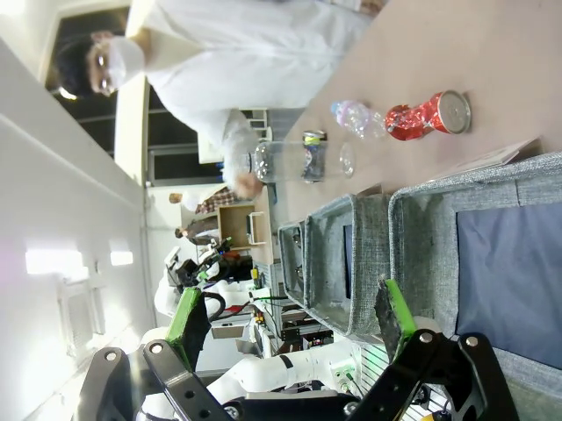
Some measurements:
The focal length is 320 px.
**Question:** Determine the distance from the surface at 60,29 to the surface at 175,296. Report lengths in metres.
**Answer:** Somewhere around 5.036 metres.

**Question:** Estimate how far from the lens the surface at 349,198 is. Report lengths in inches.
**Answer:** It's roughly 19.2 inches from the lens.

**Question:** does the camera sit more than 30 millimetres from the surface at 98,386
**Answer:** yes

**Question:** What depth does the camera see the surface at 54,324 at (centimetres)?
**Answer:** Looks like 200.3 centimetres.

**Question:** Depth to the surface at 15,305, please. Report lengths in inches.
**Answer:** 60.9 inches, roughly.

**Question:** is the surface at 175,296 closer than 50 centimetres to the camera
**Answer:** no

